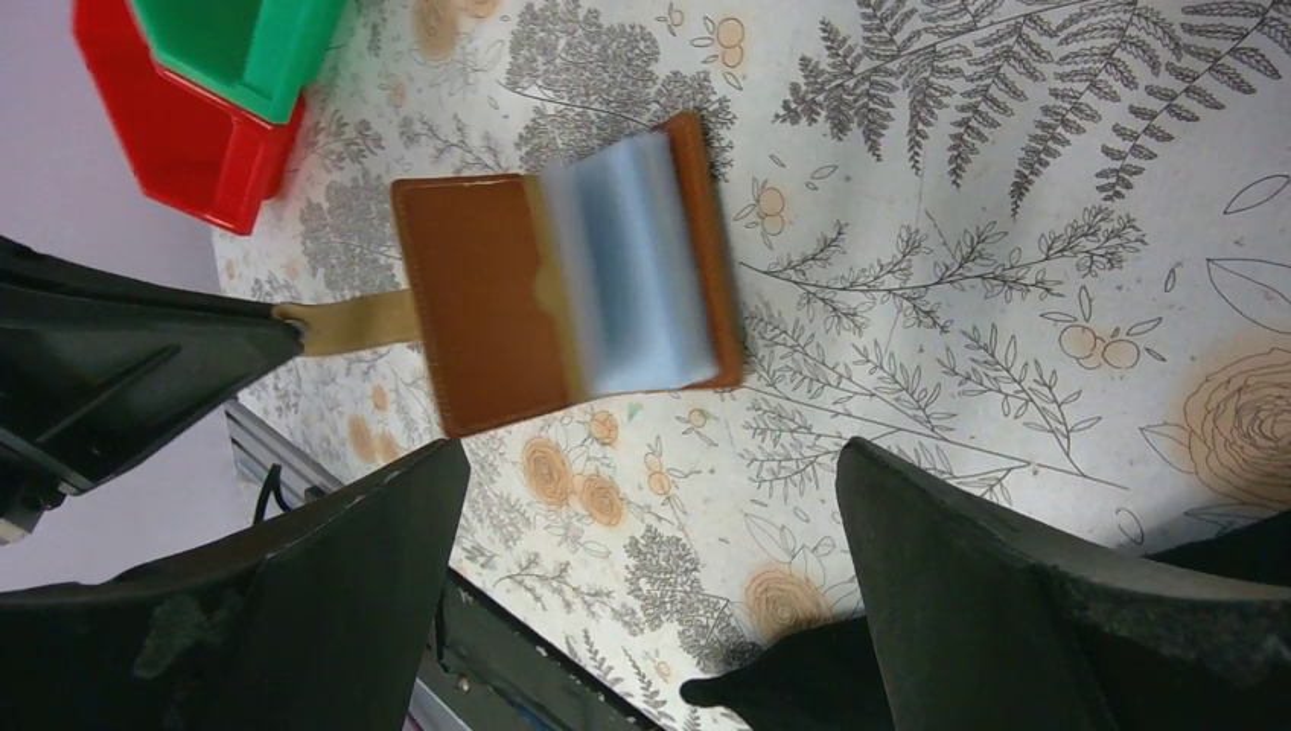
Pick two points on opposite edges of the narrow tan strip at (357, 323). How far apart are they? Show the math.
Real size ≈ 4.2 cm
Edge pixels: (302, 330), (417, 317)
Apparent size = √((417 - 302)² + (330 - 317)²) = 116 px
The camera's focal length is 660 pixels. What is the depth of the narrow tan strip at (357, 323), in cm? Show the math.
Distance = focal length · real size / apparent size = 660 · 4.2 / 116 = 23.9 cm
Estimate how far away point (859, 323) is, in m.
0.221
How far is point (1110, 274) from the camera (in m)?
0.173
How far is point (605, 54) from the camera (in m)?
0.263
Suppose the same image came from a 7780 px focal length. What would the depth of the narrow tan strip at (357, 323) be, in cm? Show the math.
Distance = focal length · real size / apparent size = 7780 · 4.2 / 116 = 281.7 cm
